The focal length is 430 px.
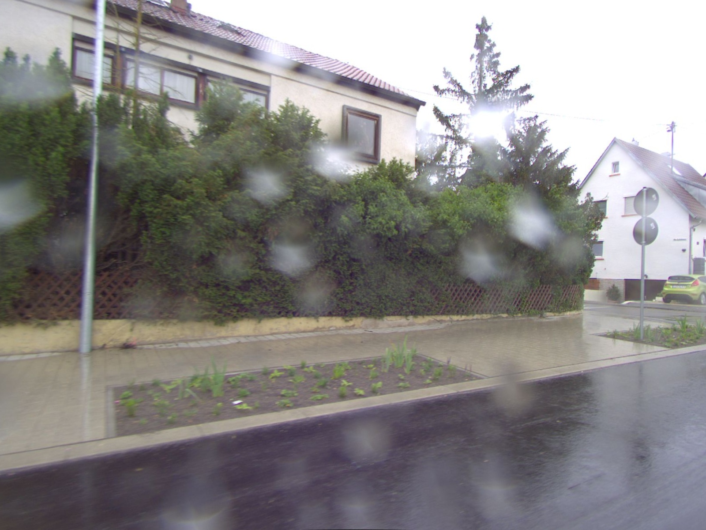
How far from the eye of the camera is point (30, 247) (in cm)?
641

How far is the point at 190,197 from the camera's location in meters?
7.03

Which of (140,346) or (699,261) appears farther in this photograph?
(699,261)

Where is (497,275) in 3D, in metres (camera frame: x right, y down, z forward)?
(3.99, 0.28, 11.95)

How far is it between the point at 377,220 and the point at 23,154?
5.71m

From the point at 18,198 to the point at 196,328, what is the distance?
3.29 metres

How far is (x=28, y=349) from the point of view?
680cm

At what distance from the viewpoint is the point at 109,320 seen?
734 cm

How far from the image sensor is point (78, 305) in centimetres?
706

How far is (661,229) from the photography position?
26190 mm

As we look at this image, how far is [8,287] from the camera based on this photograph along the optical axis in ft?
21.2

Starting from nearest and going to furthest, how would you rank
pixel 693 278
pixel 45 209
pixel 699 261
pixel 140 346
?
pixel 45 209 → pixel 140 346 → pixel 693 278 → pixel 699 261

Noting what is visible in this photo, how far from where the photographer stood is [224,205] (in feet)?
24.8

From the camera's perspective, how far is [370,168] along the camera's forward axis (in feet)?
32.9

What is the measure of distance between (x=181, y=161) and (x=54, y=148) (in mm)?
1656

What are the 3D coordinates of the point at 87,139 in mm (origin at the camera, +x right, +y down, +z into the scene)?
(-4177, -1895, 6909)

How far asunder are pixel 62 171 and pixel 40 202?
23.3 inches

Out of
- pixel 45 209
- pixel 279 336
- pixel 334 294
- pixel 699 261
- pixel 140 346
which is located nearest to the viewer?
pixel 45 209

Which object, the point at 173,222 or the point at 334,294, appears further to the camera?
the point at 334,294

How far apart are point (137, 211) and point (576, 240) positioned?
12239mm

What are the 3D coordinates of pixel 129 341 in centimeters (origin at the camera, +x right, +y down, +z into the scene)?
(-377, 124, 738)

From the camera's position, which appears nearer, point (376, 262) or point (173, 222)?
point (173, 222)

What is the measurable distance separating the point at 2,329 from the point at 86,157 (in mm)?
2814
